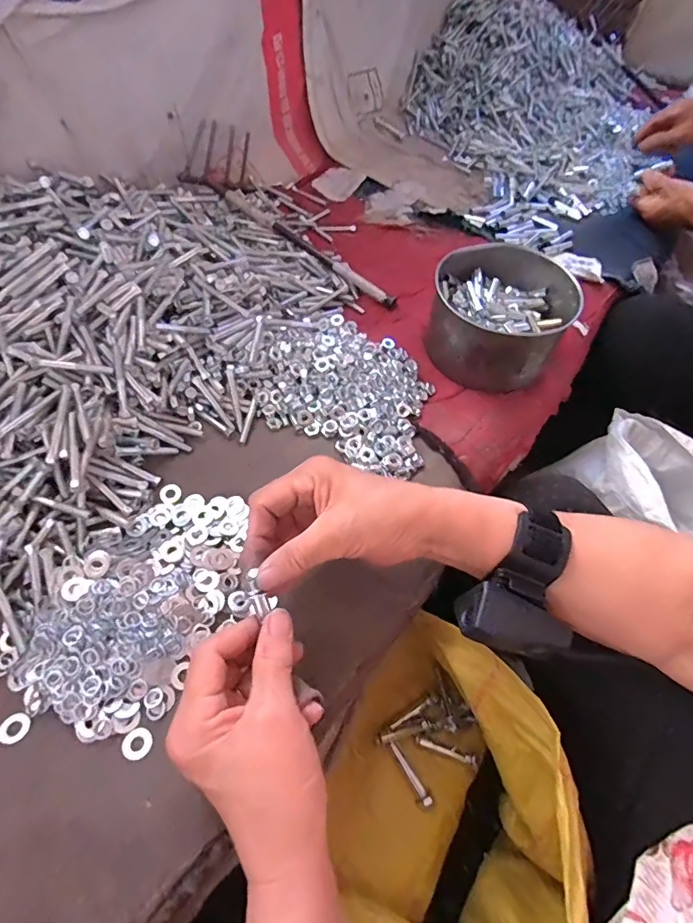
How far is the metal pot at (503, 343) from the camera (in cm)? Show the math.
Opposite edges: (430, 312), (582, 311)
Physical size: about 15.8 cm
Apparent size = sqrt((582 - 430)^2 + (312 - 311)^2) = 152 px
Focal length: about 470 px
Distance = focal length * physical size / apparent size = 470 * 15.8 / 152 = 48.9 cm
